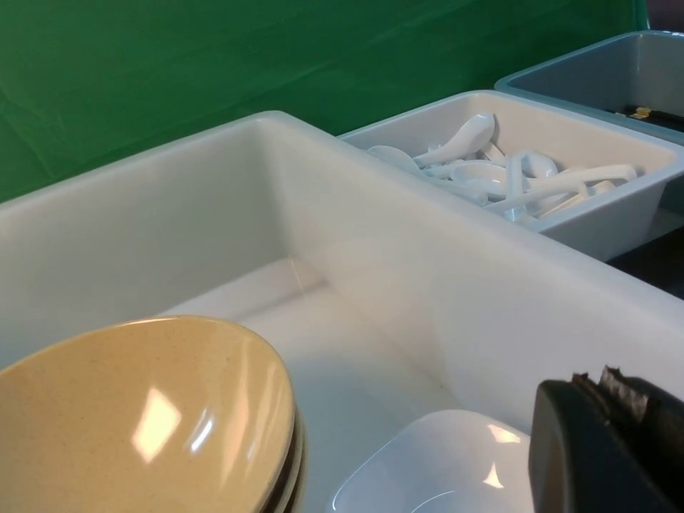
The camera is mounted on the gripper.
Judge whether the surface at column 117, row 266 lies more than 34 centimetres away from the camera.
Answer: yes
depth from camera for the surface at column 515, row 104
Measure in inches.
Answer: About 25.9 inches from the camera.
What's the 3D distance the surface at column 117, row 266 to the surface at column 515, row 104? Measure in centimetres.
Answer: About 42.0 centimetres.
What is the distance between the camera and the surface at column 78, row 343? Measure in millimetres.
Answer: Roughly 400 millimetres.
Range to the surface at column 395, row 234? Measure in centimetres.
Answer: Around 43.3 centimetres.
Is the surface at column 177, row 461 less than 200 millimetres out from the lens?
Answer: no
